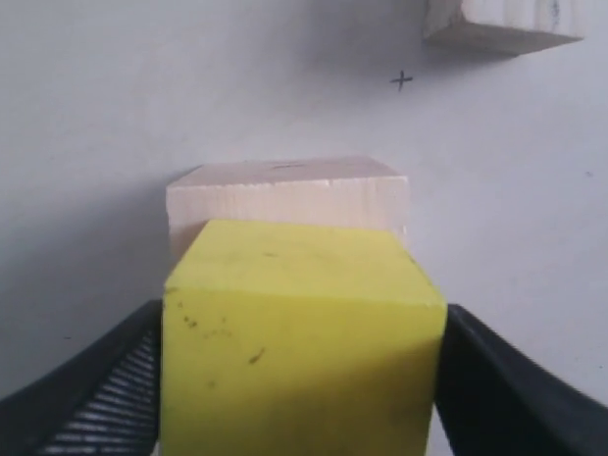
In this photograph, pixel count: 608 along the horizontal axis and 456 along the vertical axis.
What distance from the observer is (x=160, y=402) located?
107 mm

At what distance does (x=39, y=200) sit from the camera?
0.232m

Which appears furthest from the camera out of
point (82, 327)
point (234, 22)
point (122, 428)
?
point (82, 327)

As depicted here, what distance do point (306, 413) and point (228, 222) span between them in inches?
2.64

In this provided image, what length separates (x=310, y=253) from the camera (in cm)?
12.9

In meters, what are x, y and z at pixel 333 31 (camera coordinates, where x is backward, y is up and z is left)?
(-0.219, 0.090, -0.014)

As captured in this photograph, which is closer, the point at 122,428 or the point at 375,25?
the point at 122,428

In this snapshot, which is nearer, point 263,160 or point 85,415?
point 85,415

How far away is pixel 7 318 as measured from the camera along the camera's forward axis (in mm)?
245

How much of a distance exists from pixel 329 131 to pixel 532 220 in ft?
0.363

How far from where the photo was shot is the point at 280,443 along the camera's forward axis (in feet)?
0.355

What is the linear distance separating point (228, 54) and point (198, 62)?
1.4 cm

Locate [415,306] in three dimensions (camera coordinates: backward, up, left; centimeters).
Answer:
(-10.3, -1.6, -2.3)

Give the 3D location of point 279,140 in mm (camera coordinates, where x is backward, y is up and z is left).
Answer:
(-229, 42, 12)

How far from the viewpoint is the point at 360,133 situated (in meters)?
0.230

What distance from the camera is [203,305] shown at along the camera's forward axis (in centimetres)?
10.1

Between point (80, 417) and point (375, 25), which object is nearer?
point (80, 417)

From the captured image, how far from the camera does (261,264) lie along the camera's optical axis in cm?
11.7

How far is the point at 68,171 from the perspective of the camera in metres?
0.230

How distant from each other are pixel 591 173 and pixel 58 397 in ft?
0.813

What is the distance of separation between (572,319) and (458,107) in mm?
127

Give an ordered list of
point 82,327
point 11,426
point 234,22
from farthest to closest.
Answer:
point 82,327, point 234,22, point 11,426
